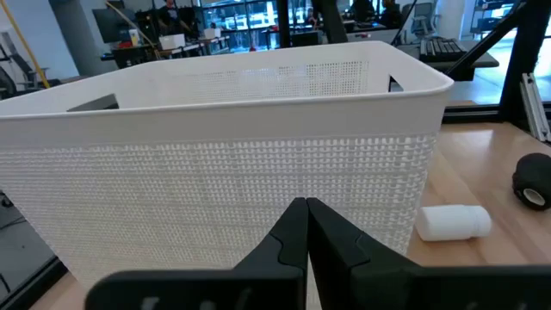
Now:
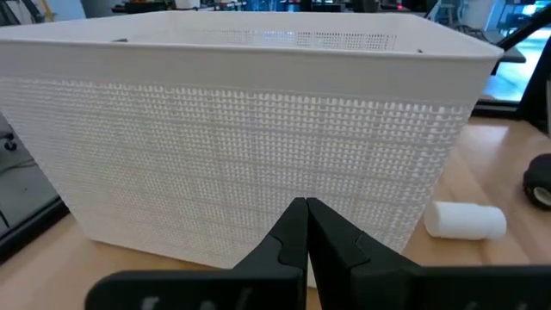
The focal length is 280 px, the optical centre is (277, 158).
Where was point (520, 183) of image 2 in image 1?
[510, 186]
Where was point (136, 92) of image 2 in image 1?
[123, 153]
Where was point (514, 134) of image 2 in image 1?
[499, 137]
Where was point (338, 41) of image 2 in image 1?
[316, 72]
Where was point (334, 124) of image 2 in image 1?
[311, 163]
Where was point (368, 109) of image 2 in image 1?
[340, 147]
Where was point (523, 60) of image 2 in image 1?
[497, 64]
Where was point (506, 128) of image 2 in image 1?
[491, 132]
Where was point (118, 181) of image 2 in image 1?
[114, 236]
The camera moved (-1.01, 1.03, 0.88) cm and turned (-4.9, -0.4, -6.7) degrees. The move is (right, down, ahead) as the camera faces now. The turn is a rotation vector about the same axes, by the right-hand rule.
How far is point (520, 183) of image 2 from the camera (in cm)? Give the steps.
Same point in image 1: (510, 186)
Lens distortion: small
Corrected for the turn = (510, 186) rotated by (4.9, 0.4, 6.7) degrees = (508, 189)
Disparity in x = 508 - 520 = -12 px
Pixels from centre = 508 - 277 = 231 px
Depth = (focal length * move right - pixels from centre * move ahead) / disparity = (280 * (-1.01) - 231 * 0.88) / (-12) = (-282.8 - 203.28) / (-12) = -486.08 / (-12) = 40.5 cm
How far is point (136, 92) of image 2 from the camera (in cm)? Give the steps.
Same point in image 1: (123, 153)
Lens distortion: small
Corrected for the turn = (123, 153) rotated by (4.9, 0.4, 6.7) degrees = (127, 111)
Disparity in y = 111 - 92 = 19 px
Pixels from centre = 111 - 158 = -47 px
Depth = (focal length * move down - pixels from centre * move ahead) / disparity = (280 * 1.03 - (-47) * 0.88) / 19 = (288.4 - (-41.36)) / 19 = 329.76 / 19 = 17.4 cm
